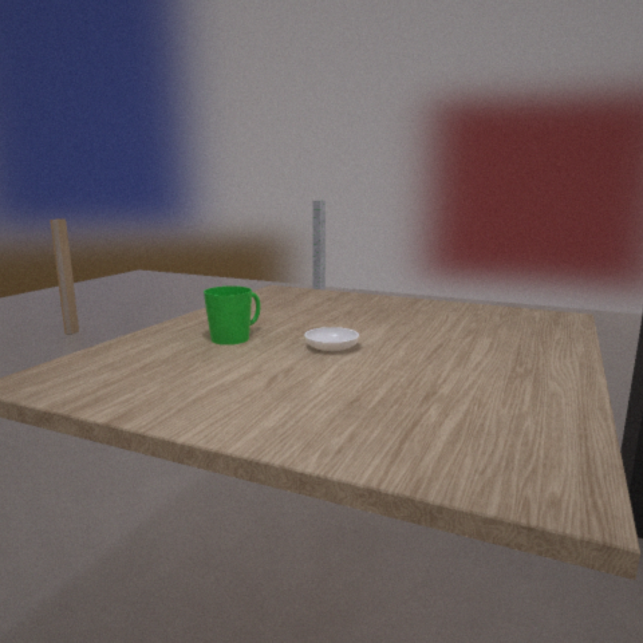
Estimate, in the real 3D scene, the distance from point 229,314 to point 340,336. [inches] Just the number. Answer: 8.4
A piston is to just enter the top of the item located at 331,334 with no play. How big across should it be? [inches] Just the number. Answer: 3.7
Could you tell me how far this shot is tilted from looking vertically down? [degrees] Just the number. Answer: 75
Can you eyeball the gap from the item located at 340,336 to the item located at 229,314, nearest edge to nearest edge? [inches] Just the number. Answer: 4.5
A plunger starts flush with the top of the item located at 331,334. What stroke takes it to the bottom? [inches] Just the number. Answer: 0.9
